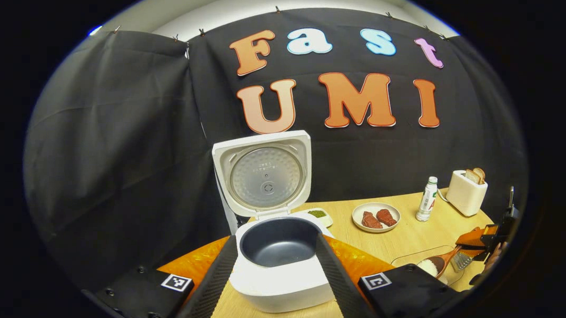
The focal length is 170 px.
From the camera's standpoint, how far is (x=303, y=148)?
0.41 metres

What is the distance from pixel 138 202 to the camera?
1.574 ft

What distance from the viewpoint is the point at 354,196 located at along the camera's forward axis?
0.82 m

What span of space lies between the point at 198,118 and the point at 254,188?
799 millimetres

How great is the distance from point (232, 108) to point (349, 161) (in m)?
0.72

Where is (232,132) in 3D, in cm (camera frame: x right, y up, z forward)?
(-29.7, 18.3, 96.6)

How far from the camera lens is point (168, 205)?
64.5 cm

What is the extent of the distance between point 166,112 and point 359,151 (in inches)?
39.28

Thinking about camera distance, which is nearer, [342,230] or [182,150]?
[342,230]

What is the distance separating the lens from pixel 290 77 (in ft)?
2.50

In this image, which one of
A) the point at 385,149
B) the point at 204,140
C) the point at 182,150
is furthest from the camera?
the point at 204,140

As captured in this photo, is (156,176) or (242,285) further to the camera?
(156,176)

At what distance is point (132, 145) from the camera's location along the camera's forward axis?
48.3 cm

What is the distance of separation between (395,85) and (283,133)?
26.53 inches

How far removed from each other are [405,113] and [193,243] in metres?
1.36

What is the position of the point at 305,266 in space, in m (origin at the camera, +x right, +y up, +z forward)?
(0.046, -0.232, 0.257)

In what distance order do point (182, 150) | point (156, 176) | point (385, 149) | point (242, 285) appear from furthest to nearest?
point (182, 150)
point (385, 149)
point (156, 176)
point (242, 285)

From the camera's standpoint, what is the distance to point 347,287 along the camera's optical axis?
6.0cm

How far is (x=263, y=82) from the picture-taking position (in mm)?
814

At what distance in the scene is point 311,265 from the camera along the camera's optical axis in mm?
257

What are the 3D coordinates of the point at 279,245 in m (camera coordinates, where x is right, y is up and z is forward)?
(-0.009, -0.312, 0.471)

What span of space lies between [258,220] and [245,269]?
0.21 meters

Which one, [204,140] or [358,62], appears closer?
[358,62]
